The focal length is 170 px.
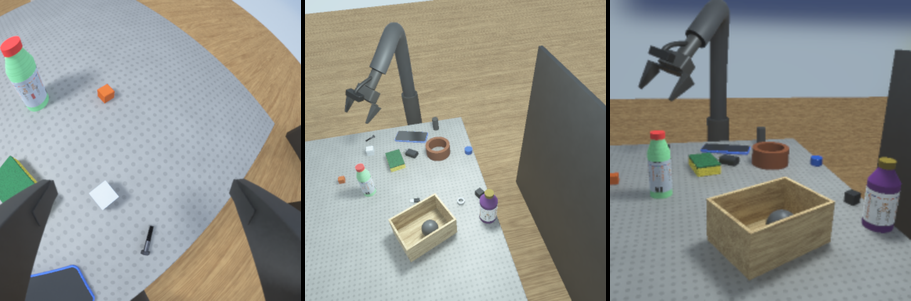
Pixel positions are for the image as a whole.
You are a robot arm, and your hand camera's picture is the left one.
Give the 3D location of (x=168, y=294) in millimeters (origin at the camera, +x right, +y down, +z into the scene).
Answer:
(102, 790, 725)

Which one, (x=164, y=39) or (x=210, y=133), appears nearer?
(x=210, y=133)

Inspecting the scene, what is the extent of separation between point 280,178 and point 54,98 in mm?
1572

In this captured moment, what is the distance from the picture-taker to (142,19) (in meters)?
0.42

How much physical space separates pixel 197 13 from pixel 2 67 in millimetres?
2347

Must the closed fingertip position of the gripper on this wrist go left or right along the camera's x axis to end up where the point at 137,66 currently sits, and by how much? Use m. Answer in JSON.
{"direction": "left", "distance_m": 0.024}

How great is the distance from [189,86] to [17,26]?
0.54 metres

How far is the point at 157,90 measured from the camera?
340 millimetres

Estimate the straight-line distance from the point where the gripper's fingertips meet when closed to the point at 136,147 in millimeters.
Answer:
204

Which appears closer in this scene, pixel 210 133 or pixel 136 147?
pixel 136 147

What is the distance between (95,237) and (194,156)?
0.712 feet

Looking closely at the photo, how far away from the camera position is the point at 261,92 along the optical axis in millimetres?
1449

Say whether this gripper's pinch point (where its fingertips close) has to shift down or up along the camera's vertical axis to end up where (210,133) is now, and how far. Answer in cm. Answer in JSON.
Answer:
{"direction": "up", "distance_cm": 5.4}

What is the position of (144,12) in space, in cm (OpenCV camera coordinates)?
(-1.7, -44.7, 44.3)

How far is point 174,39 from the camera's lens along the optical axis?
416 millimetres

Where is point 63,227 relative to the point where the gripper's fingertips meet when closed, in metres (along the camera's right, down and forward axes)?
(-0.127, 0.096, 0.133)

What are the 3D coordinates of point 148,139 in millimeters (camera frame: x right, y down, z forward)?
(-4, -18, 300)

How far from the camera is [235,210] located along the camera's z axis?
3.200 feet

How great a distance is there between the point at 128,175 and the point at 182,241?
0.14 m

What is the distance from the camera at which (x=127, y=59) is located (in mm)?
351

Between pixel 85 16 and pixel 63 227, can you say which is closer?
pixel 63 227

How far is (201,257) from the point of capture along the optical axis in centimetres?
83.6

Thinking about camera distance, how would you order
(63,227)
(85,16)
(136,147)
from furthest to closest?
1. (85,16)
2. (136,147)
3. (63,227)

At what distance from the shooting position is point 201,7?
6.065 feet

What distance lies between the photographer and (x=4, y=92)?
10.23 inches

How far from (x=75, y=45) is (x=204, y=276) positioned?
119.0 cm

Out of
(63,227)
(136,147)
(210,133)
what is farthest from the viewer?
(210,133)
